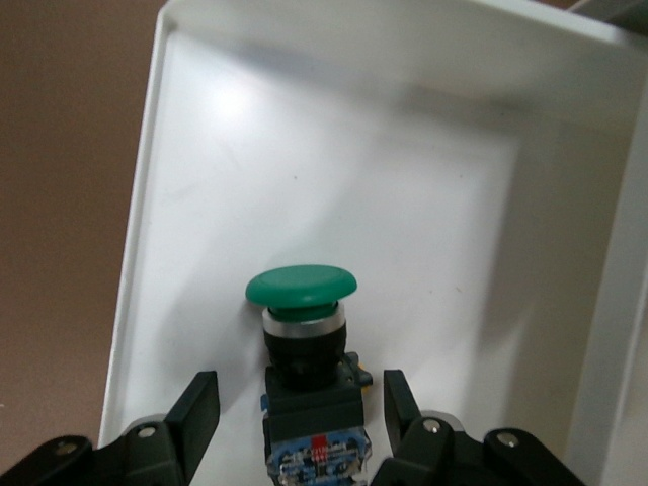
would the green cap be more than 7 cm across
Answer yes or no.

no

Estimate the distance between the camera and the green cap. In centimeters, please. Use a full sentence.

From the lens, the green cap is about 12.0 cm away.

